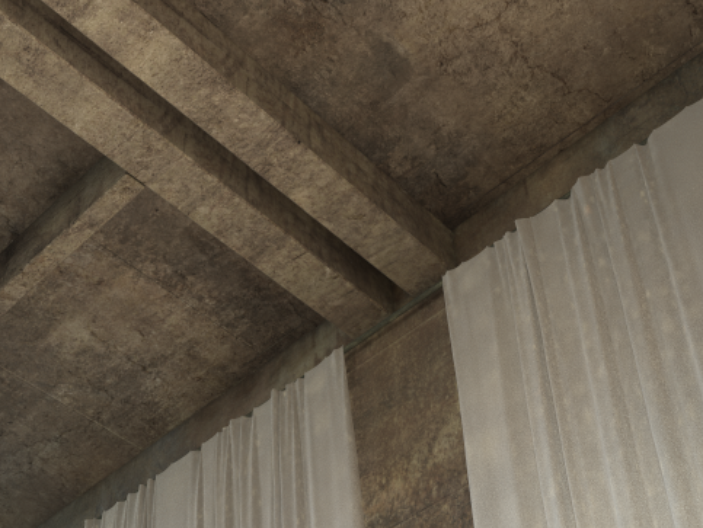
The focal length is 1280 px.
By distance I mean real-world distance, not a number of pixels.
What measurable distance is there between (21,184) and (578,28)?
14.7ft

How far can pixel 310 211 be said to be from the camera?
33.5 feet

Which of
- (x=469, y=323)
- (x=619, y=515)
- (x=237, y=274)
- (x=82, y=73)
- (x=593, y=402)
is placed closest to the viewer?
(x=619, y=515)

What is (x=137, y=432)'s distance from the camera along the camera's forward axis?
41.5ft

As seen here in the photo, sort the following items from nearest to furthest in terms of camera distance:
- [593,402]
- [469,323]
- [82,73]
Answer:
[593,402] < [82,73] < [469,323]

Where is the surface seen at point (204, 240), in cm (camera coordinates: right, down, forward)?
(-125, -19, 1106)

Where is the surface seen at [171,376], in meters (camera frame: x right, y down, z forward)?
(-1.71, 1.04, 12.13)

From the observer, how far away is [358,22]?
9805 millimetres

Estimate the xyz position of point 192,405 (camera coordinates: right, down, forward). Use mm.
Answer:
(-1543, 1353, 12418)

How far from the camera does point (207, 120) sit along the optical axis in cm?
962

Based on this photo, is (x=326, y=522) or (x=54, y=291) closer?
(x=326, y=522)

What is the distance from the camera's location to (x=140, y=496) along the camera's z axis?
1200 centimetres

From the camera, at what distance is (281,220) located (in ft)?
34.2

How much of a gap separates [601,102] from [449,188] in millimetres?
1352

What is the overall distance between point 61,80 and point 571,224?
383 centimetres

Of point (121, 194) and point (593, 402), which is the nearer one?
point (593, 402)

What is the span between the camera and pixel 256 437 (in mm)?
11205

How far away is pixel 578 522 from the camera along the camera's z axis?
26.3ft

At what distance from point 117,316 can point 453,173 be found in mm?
3261

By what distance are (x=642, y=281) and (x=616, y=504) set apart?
68.5 inches

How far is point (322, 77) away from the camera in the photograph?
10.1 meters

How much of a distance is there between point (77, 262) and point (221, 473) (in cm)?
222

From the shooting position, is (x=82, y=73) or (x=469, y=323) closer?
(x=82, y=73)
